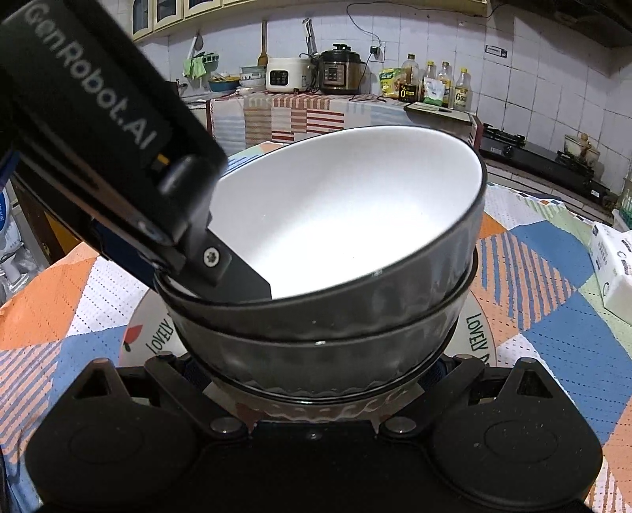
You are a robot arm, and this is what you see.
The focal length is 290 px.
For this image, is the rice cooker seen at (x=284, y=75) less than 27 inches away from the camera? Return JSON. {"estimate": false}
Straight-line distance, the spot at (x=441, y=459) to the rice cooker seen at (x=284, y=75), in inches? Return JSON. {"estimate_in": 65.1}
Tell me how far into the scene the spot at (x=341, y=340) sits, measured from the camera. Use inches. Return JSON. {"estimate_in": 2.4}
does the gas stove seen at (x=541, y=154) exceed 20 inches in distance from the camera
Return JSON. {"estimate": true}
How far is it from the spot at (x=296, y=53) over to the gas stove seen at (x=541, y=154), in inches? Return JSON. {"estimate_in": 57.1}
